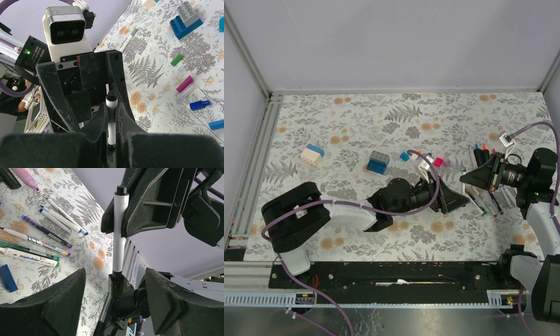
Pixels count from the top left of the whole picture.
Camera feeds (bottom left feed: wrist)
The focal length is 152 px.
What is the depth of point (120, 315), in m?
0.37
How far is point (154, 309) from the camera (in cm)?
10.9
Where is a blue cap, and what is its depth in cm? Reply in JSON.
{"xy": [6, 277], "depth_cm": 21.9}
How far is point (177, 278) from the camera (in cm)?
33.7
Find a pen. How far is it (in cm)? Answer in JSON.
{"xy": [118, 233], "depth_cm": 11.2}
